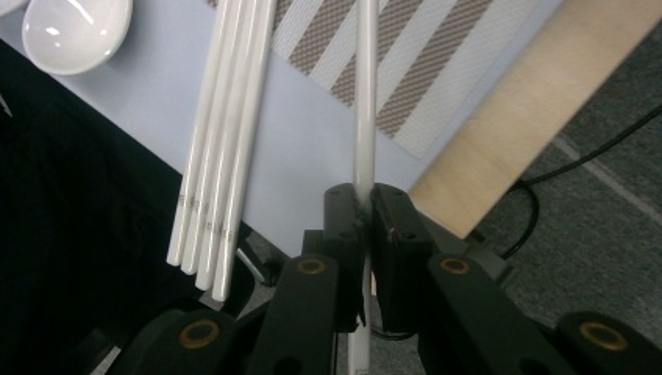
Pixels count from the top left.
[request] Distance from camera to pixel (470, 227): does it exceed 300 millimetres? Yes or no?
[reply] No.
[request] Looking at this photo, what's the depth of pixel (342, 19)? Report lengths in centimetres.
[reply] Pixel (342, 19) sits about 14.3 centimetres away.
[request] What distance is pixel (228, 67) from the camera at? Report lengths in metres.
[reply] Estimated at 0.150 metres.
